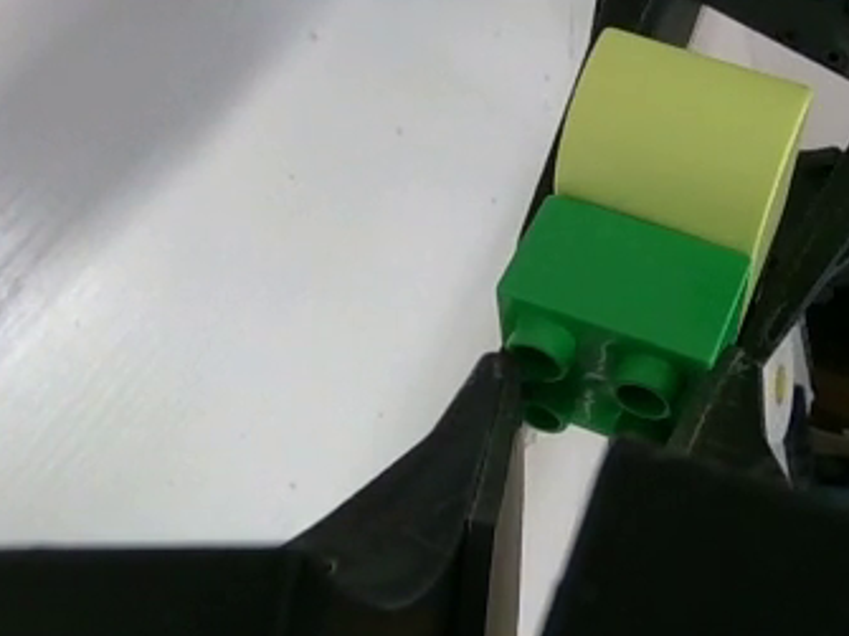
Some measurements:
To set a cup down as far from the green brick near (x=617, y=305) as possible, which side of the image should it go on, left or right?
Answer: left
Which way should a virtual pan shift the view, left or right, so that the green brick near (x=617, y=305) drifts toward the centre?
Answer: right
